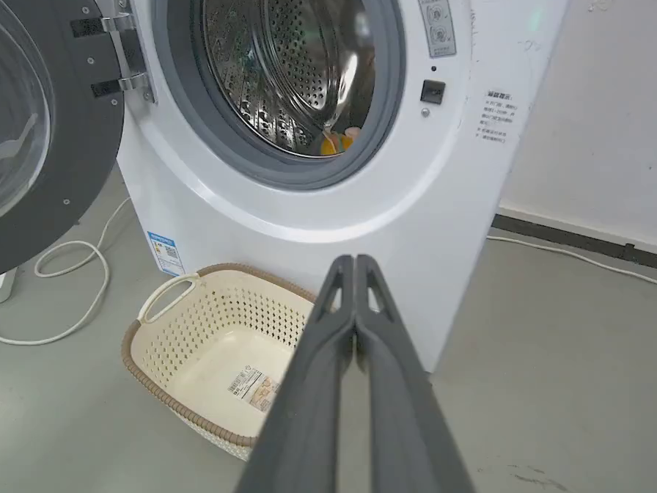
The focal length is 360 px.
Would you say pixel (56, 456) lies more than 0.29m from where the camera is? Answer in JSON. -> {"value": true}
